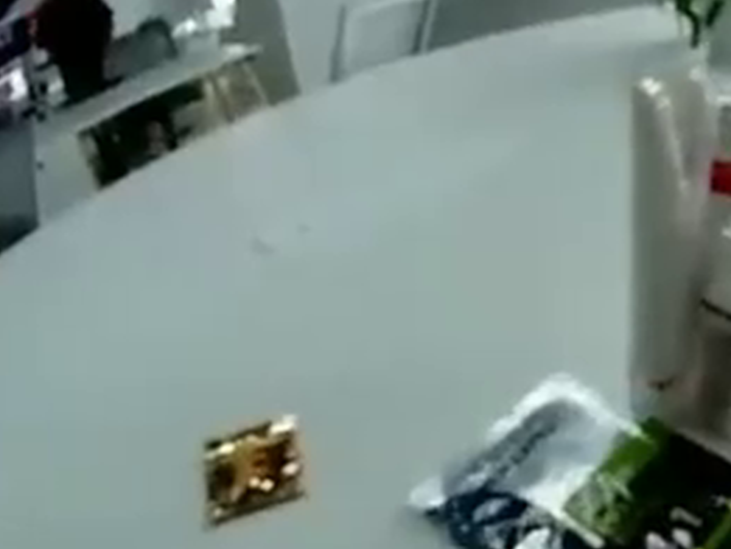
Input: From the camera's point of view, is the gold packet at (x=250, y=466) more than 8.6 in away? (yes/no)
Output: yes
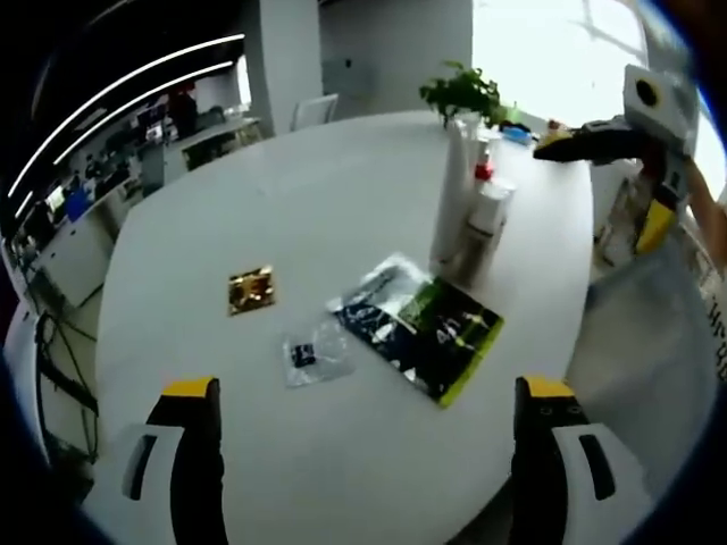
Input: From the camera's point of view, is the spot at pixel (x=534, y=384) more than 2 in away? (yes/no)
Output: yes
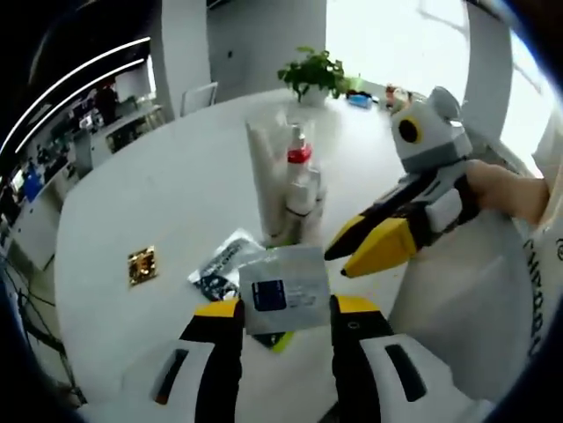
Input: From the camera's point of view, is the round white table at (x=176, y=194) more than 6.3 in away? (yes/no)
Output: yes
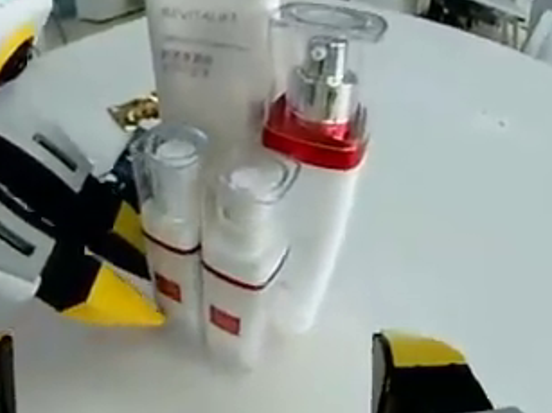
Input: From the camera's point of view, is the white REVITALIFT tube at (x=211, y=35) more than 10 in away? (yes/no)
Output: no
